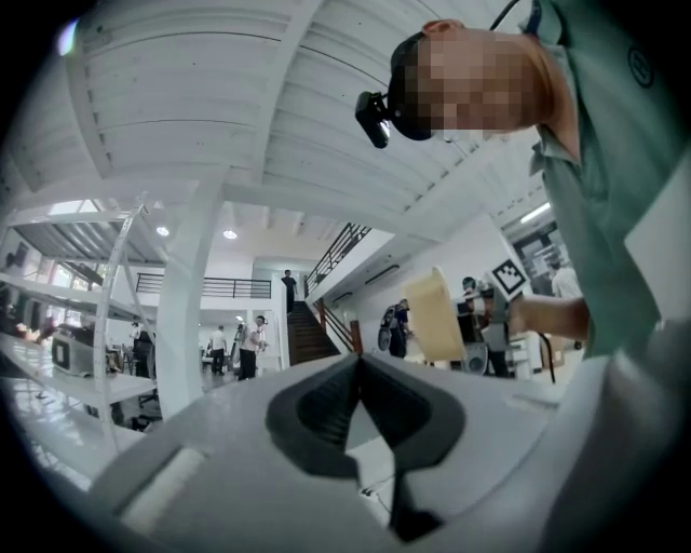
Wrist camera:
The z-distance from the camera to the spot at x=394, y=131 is 4 feet.
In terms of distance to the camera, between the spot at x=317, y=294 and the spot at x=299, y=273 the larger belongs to the spot at x=299, y=273.
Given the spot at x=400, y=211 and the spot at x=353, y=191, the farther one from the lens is the spot at x=400, y=211.
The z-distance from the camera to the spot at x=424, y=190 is 7 feet.
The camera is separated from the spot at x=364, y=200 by 7 feet.
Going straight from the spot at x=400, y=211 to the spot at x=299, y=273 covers 17 feet.
